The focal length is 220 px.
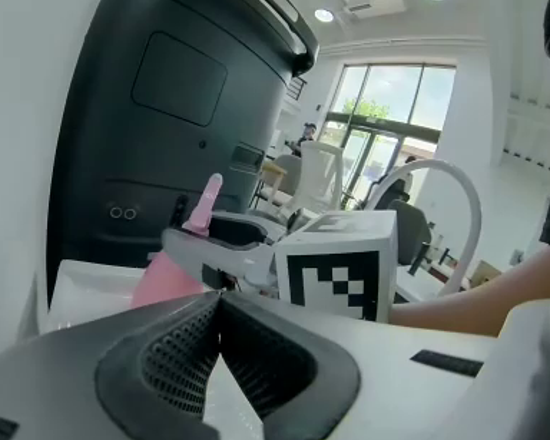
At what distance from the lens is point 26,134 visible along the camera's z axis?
0.089m

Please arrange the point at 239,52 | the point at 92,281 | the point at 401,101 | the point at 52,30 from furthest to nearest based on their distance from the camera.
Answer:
the point at 401,101 > the point at 239,52 > the point at 92,281 > the point at 52,30

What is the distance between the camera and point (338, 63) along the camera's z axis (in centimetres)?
566.7

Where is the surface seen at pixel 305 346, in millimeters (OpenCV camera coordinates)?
(12, 43, 72)

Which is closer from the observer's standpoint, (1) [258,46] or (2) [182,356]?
(2) [182,356]

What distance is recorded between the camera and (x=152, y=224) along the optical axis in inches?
15.13

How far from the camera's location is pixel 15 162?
0.082 metres

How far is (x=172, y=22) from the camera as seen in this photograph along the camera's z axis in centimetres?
23.1

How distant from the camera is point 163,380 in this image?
65mm

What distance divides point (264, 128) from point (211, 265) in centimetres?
43.0

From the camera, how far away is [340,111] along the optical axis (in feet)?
20.068

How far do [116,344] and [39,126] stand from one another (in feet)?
0.679

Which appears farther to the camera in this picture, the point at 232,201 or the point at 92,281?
the point at 232,201

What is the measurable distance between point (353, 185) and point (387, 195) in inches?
145.91

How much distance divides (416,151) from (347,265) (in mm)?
6084

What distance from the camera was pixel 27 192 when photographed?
11.9 cm

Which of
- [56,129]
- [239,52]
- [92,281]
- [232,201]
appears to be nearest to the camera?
[56,129]

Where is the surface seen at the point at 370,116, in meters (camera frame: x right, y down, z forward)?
(2.702, -2.694, 5.548)

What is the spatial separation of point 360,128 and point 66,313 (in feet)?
22.039

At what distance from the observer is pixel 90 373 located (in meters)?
0.040

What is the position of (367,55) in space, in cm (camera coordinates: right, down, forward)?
(279.7, -434.4, 502.4)

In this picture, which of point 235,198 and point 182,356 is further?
point 235,198

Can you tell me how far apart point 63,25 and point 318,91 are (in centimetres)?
735.7
